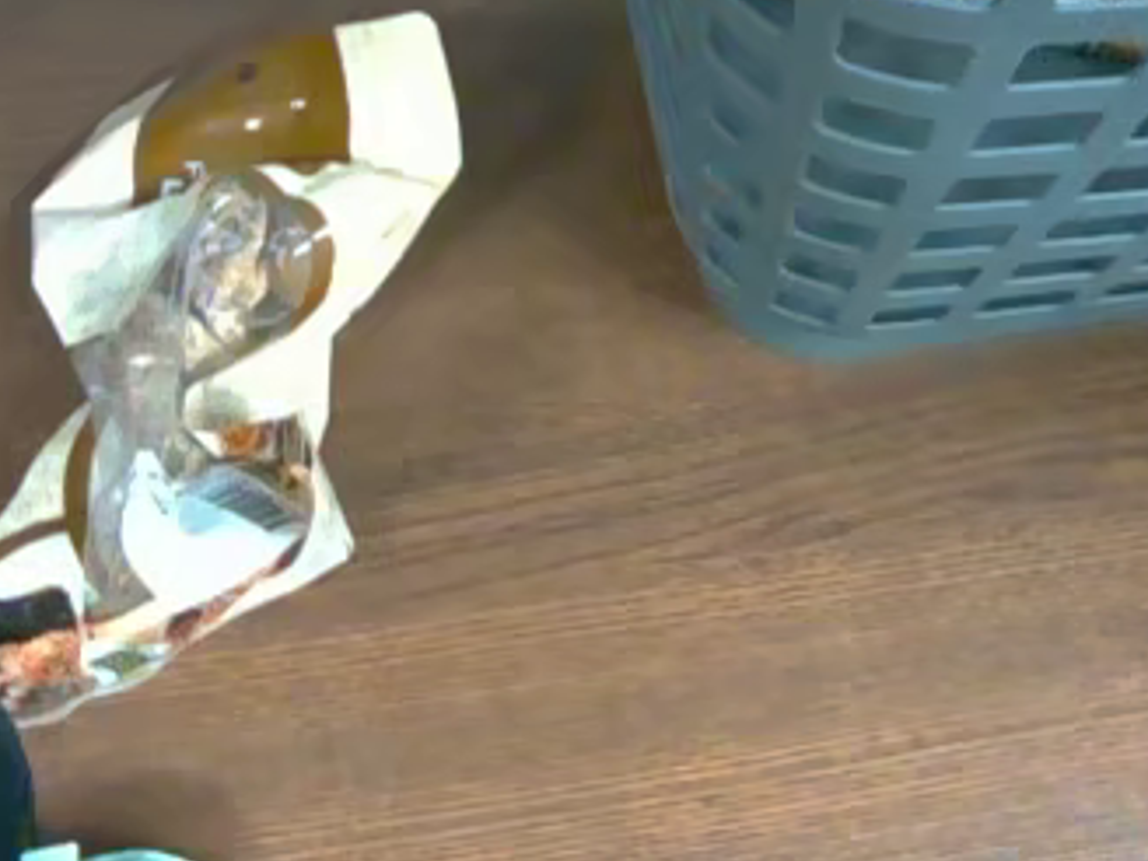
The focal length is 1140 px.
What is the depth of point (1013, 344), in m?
0.366
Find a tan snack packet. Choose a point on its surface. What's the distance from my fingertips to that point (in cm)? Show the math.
Where the fingertips would meet: at (617, 762), depth ≈ 9.5 cm
Tan snack packet: at (243, 197), depth ≈ 31.3 cm
Ahead = object depth - fingertip depth = 31.3 - 9.5 = 21.8 cm
Right of the fingertips ≈ -10.5 cm
Down from the fingertips ≈ -7.8 cm
Distance = √(ahead² + right² + down²) = √(21.8² + (-10.5)² + (-7.8)²) = 25.4 cm
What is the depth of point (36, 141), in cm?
38.7
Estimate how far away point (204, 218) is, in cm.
30.9
